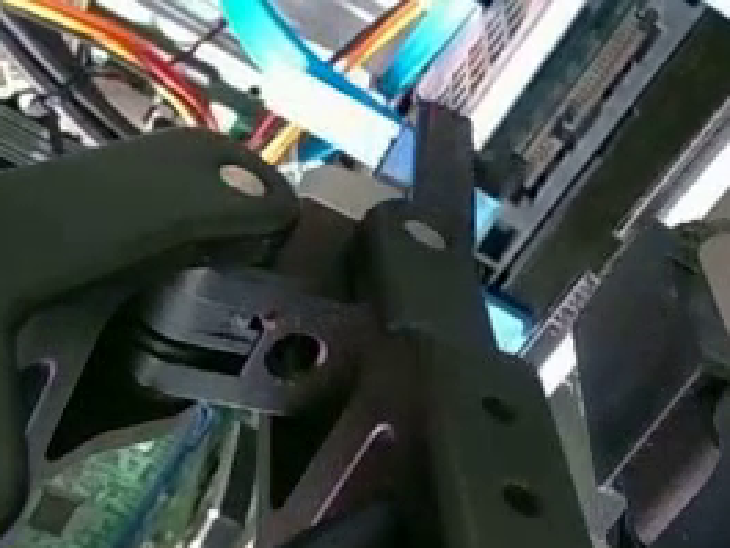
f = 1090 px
Q1. Which is closer to the camera if you compare pixel [381, 400] and the disk at pixel [640, 78]?
A1. It looks like pixel [381, 400] is nearer.

Q2. How far is pixel [684, 381] from where the picture was taken?
A2. It's 12.5 centimetres away.

Q3. What is the distance between the camera and pixel [320, 279]?
A3. Maybe 11.2 centimetres.

Q4. What's the distance from my viewpoint to pixel [673, 301]?
A4. I'd estimate 13.6 centimetres.

Q5. For this image, determine the depth of pixel [144, 114].
A5. Pixel [144, 114] sits about 33.0 centimetres away.

Q6. Say the depth of pixel [612, 323].
A6. 14.8 centimetres or so.

Q7. What's the distance to pixel [108, 202] from the camera position?
A7. The depth is 9.7 centimetres.

